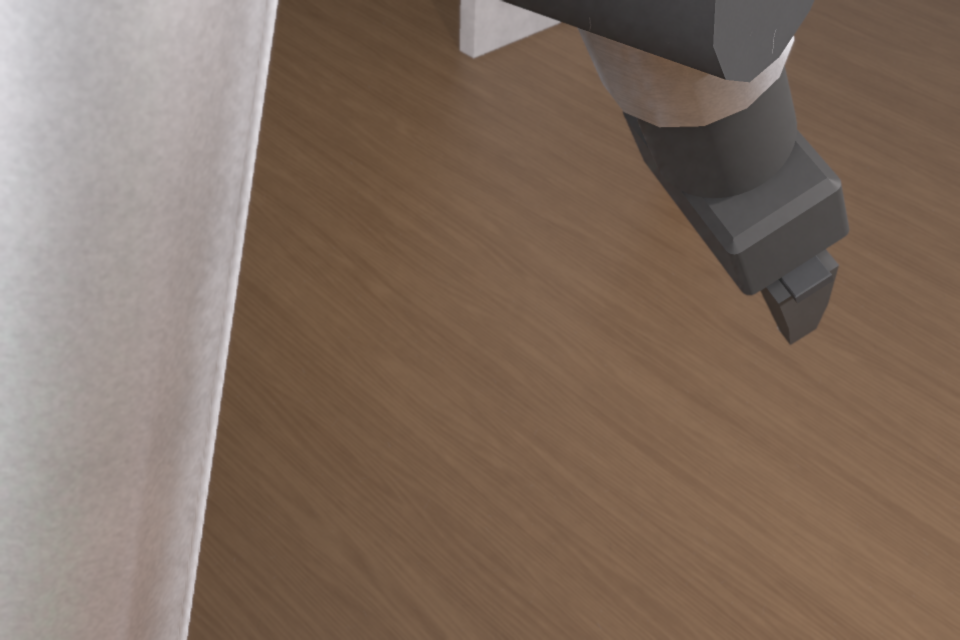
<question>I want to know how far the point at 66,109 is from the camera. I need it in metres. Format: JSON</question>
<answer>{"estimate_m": 0.140}</answer>
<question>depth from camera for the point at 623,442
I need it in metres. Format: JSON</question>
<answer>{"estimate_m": 1.783}</answer>
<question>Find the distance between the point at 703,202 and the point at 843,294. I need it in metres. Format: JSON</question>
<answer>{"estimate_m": 1.734}</answer>
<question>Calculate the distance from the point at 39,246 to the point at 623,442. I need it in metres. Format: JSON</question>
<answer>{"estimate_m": 1.668}</answer>
